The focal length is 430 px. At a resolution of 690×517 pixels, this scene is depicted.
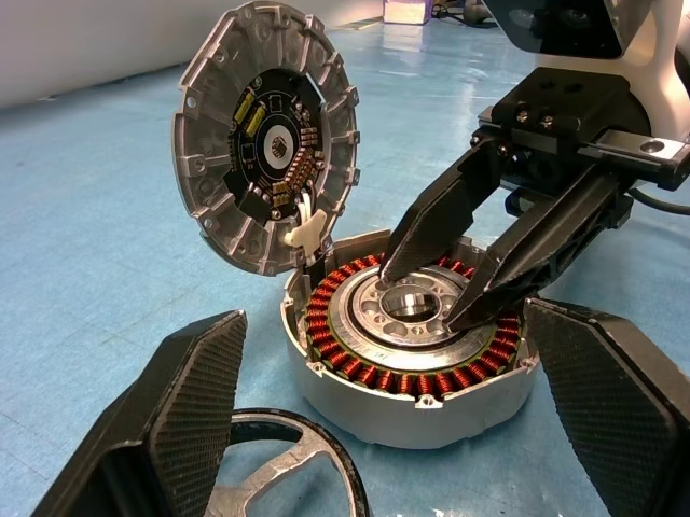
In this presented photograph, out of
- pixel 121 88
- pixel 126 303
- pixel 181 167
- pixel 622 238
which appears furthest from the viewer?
pixel 121 88

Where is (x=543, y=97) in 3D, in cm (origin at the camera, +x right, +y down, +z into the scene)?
(7.1, -6.0, 15.1)

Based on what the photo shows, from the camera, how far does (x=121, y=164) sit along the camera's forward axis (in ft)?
1.076

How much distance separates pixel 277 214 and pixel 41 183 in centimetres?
24.4

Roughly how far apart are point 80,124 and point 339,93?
349mm

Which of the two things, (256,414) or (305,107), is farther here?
(305,107)

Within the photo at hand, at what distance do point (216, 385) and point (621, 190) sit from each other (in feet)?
0.464

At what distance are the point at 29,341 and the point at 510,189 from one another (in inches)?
8.34

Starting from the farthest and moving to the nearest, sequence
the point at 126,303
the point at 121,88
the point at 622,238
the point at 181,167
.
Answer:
the point at 121,88, the point at 622,238, the point at 126,303, the point at 181,167

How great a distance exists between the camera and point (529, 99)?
6.03 inches

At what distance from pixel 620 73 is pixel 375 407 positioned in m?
0.139

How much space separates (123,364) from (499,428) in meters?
0.145

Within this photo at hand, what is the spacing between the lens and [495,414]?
5.16 inches

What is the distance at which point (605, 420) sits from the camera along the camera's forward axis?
0.074 metres

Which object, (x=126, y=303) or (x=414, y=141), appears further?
(x=414, y=141)

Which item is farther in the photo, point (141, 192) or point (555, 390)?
point (141, 192)

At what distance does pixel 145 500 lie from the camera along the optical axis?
6.3 cm

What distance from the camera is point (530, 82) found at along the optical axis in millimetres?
160

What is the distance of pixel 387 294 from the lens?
6.32 inches

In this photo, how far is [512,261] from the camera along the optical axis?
13.7 centimetres

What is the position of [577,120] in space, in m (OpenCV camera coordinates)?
(0.075, -0.047, 0.138)

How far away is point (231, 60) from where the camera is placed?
123 mm

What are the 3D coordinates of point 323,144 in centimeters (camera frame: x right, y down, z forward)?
(-0.9, -4.8, 17.3)
